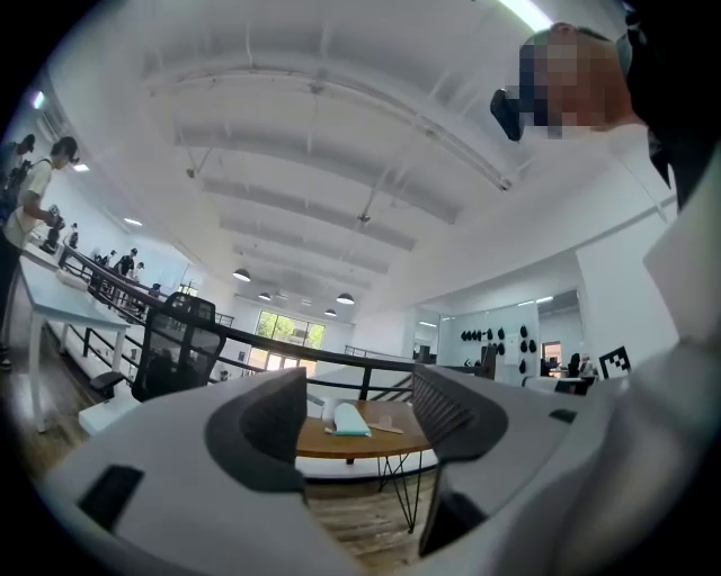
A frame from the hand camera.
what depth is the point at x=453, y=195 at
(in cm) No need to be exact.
~255 centimeters
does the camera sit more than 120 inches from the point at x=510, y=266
No
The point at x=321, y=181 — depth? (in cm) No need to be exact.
~289 centimeters
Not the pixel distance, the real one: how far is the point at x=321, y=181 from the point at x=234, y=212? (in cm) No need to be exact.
~300 centimeters
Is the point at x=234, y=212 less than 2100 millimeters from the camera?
No
